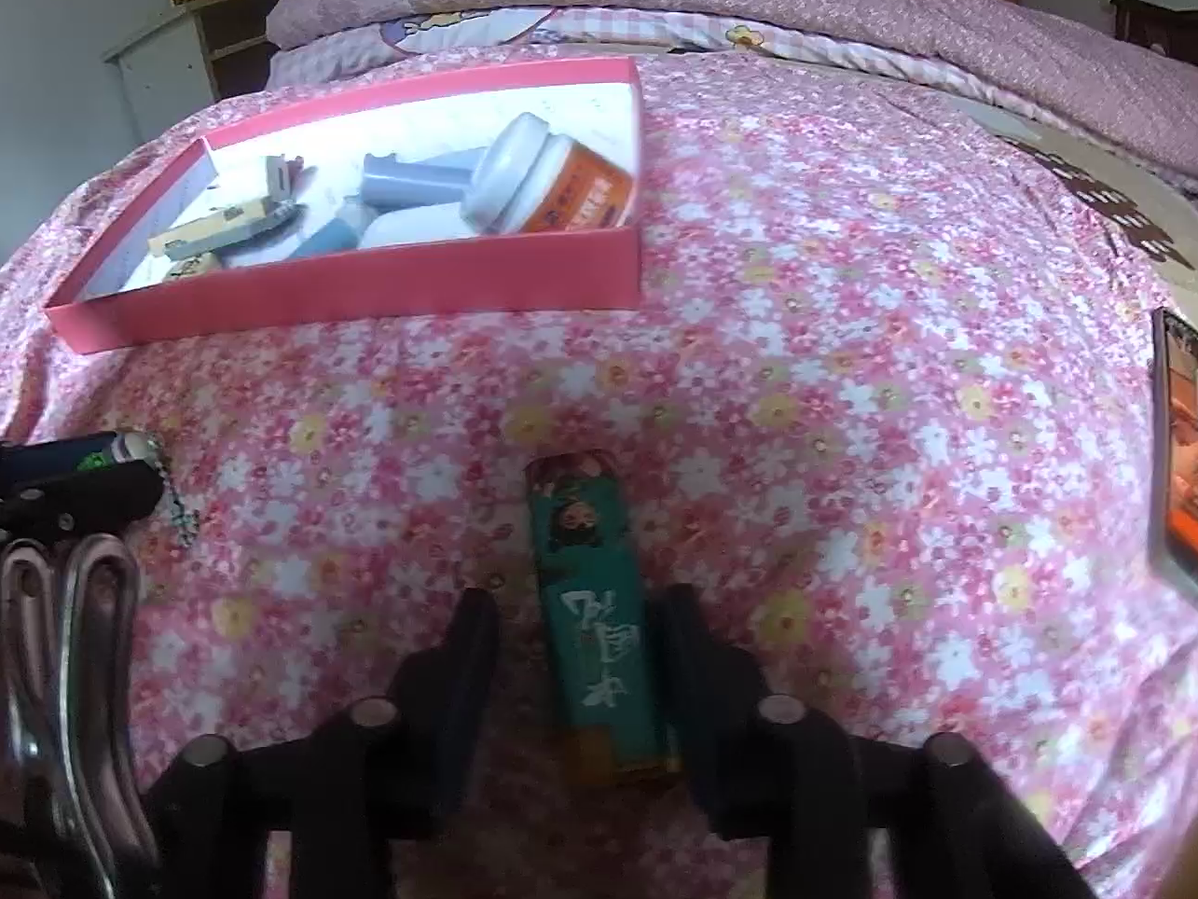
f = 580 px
### Judging by the image, how wide do you think the teal lighter is?
I'd estimate 22 mm.

### Say which is more distant from the camera: the box or the teal lighter.
Probably the box.

